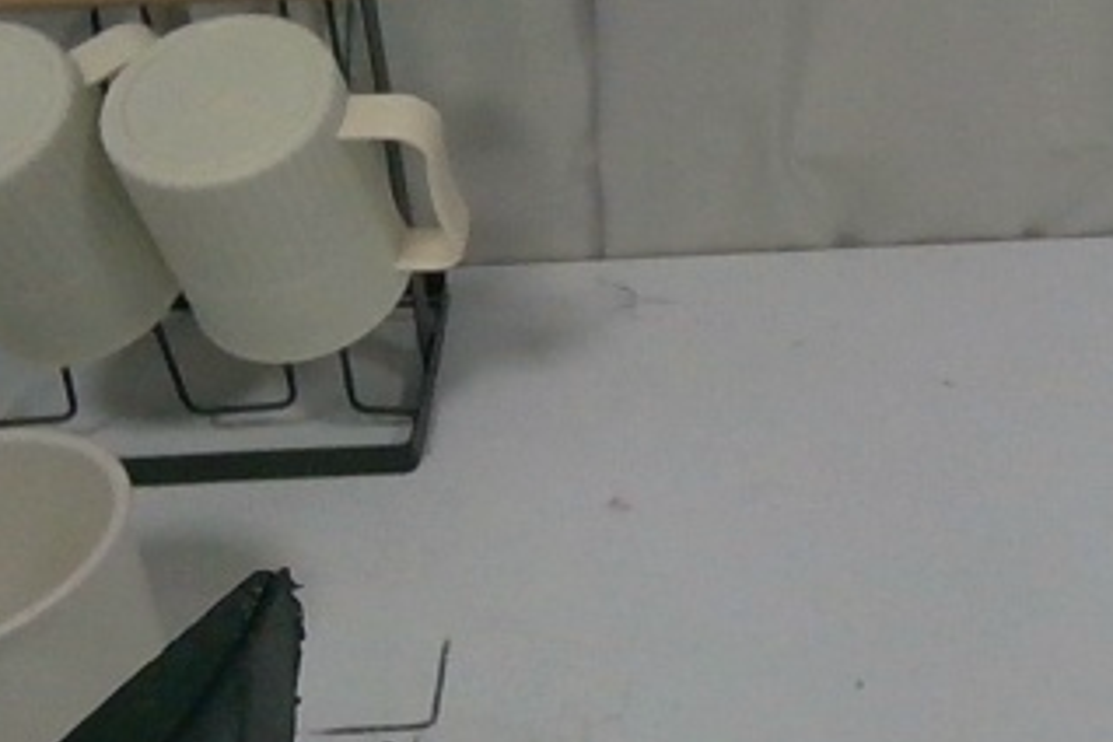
Say someone nudges the cup straight toward the middle of the picture. Would it slide right or left?
a. left
b. right
=> b
Which vertical edge of the frame is not the closest one to the cup, left or right?
a. left
b. right
=> b
